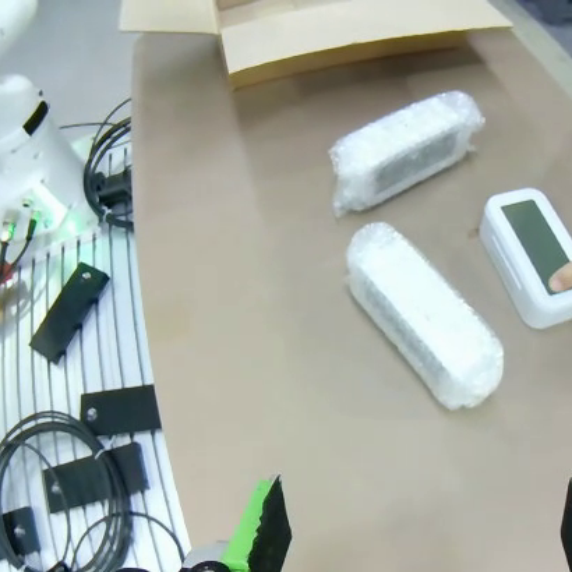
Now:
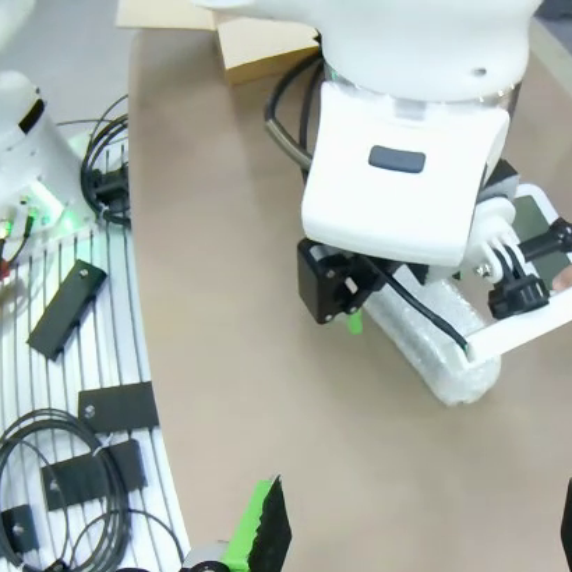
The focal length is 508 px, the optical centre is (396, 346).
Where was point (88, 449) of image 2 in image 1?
[90, 452]
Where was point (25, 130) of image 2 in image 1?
[29, 133]
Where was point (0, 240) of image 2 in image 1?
[3, 243]
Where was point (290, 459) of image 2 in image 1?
[292, 463]
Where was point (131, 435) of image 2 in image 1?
[134, 438]
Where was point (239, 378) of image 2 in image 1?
[241, 382]
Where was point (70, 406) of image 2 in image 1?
[72, 409]
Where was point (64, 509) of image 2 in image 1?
[66, 512]
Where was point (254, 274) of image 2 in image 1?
[257, 278]
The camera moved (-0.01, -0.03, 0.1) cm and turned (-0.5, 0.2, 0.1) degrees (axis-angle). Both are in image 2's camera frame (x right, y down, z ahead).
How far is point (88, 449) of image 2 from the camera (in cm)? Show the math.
In image 1: (90, 452)
Lens distortion: too large to triangulate
Estimated depth ≈ 55.0 cm
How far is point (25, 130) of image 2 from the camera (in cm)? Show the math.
In image 1: (29, 133)
Lens distortion: too large to triangulate
Estimated depth ≈ 53.5 cm
